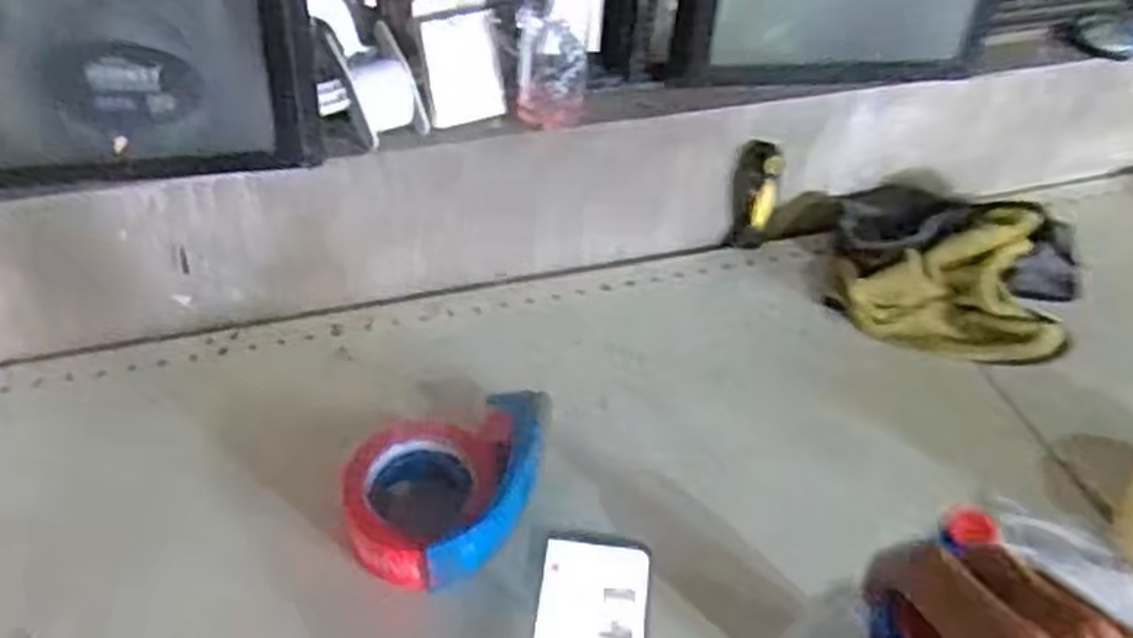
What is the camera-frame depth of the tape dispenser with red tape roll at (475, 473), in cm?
71.9
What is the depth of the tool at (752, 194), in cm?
95.2
